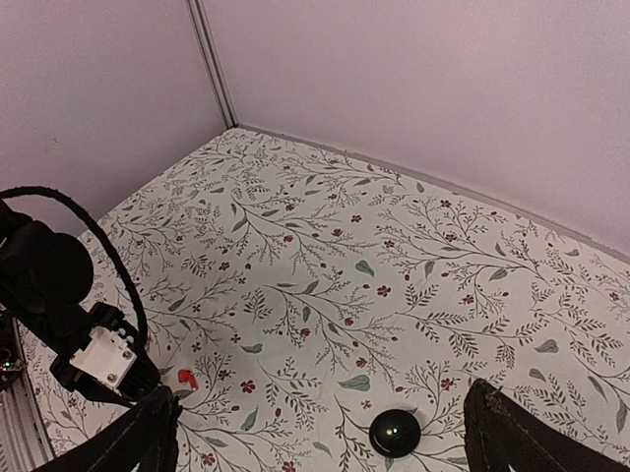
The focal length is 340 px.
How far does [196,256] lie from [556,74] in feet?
1.929

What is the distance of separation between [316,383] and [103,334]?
0.732 feet

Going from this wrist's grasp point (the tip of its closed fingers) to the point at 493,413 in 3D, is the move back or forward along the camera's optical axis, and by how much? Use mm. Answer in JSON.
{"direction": "back", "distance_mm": 20}

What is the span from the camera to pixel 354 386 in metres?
0.328

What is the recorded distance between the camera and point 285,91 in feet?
2.255

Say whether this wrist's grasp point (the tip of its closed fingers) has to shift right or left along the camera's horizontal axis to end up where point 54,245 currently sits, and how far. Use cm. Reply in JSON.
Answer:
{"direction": "left", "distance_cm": 19.7}

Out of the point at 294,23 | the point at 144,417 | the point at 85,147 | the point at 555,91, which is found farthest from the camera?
the point at 85,147

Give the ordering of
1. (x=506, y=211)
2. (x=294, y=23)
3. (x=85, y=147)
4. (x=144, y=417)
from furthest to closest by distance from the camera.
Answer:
(x=85, y=147)
(x=294, y=23)
(x=506, y=211)
(x=144, y=417)

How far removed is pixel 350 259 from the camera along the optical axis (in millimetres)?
458

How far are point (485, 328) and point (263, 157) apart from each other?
544mm

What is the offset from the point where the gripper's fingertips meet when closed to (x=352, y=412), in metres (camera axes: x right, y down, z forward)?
(0.036, 0.129, 0.215)

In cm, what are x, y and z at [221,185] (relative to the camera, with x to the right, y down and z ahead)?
(-18.9, -9.8, 65.3)

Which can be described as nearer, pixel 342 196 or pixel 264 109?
pixel 342 196

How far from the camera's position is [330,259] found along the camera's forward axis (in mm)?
464

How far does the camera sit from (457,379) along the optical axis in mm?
311

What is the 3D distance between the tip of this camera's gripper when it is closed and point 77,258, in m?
0.227

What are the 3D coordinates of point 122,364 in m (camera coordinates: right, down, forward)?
(-0.162, 0.109, 0.235)

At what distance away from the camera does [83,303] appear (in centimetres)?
47.9

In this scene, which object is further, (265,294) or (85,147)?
(85,147)

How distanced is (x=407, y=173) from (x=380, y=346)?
0.340 meters

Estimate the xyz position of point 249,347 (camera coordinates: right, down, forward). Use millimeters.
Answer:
(-80, 136, 384)

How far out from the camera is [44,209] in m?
0.597

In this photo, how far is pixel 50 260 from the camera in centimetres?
19.3

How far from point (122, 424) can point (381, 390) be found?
30.2 cm

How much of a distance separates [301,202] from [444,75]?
311mm

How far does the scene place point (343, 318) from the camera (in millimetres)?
392

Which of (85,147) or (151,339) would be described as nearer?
(151,339)
